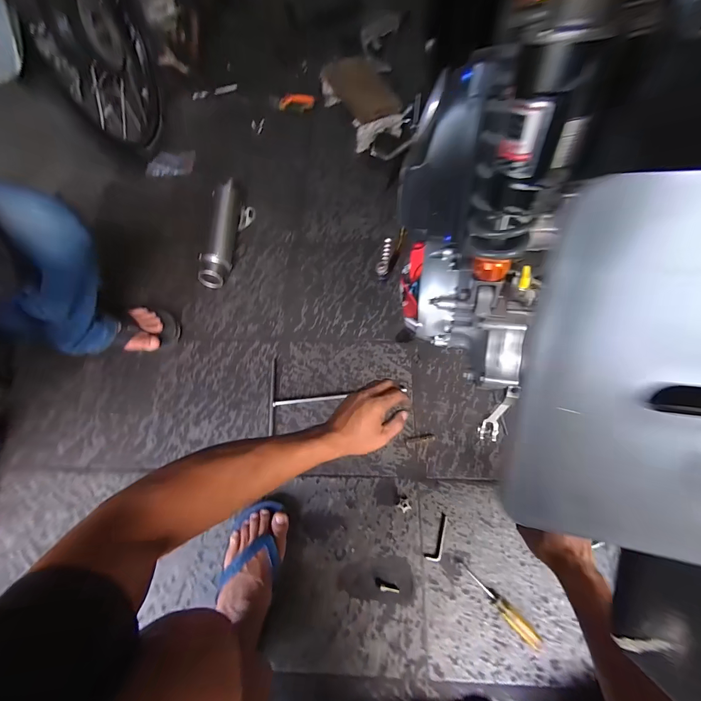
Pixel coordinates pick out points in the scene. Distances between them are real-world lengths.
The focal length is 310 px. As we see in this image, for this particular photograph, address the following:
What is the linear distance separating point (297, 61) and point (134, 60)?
61.3 cm

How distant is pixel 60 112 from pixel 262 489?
0.929 metres

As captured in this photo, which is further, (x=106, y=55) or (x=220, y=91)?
(x=220, y=91)

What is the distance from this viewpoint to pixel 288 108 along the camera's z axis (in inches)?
41.69

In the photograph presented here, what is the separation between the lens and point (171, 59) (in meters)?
0.953

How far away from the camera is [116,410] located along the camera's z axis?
68.4 centimetres

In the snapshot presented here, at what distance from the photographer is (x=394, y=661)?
0.506 metres

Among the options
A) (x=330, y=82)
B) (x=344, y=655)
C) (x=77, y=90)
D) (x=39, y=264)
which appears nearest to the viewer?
(x=39, y=264)

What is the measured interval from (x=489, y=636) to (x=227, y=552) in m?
0.462

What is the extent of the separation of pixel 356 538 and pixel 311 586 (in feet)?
0.354

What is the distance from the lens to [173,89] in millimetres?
973

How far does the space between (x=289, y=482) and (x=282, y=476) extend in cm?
26.8

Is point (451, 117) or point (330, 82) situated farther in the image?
point (330, 82)

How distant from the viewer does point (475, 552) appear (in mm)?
559

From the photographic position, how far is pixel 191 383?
2.304ft

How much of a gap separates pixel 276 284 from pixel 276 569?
0.617 metres

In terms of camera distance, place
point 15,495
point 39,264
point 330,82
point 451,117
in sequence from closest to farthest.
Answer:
1. point 451,117
2. point 39,264
3. point 15,495
4. point 330,82

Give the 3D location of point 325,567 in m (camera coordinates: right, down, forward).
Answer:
(-0.046, 0.389, 0.557)

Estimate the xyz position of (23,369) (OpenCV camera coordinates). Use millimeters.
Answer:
(-684, 39, 648)

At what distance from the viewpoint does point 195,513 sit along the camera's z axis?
30.6 cm

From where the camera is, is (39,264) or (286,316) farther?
(286,316)

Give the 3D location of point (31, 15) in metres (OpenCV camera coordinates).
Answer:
(-0.642, -0.674, 0.621)

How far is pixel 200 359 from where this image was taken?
0.728 m
